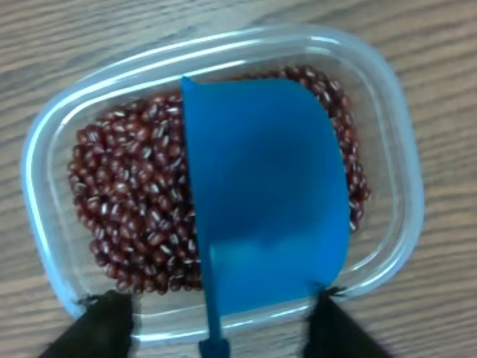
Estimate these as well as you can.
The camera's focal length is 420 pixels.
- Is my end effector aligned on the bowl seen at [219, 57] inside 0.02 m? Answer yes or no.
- no
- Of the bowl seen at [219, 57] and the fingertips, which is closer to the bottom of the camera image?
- the fingertips
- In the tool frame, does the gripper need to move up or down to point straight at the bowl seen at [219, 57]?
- up
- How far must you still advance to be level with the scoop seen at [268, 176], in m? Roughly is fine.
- 0.04 m
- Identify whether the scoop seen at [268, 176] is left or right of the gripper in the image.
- right
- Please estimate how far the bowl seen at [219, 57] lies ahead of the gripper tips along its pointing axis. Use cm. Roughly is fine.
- 10 cm
